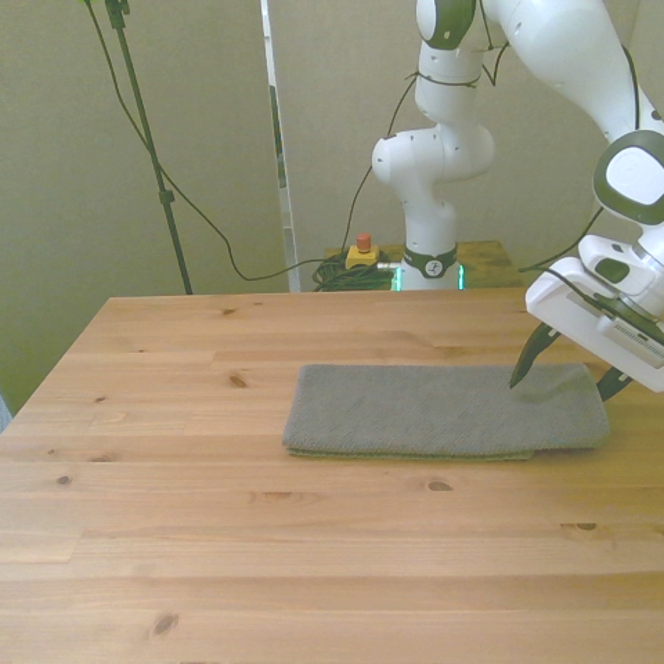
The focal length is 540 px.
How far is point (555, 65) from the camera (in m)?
0.659
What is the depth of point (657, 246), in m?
0.552
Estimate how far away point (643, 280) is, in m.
0.555
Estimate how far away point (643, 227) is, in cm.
57.1
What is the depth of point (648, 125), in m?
0.665
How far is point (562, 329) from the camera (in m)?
0.624
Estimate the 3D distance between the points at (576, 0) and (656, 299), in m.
0.355
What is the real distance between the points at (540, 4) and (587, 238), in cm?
28.5
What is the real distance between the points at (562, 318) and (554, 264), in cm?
6.2
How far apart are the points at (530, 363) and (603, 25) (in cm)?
40.1
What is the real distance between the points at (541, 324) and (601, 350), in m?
0.071
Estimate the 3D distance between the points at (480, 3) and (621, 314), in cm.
46.3
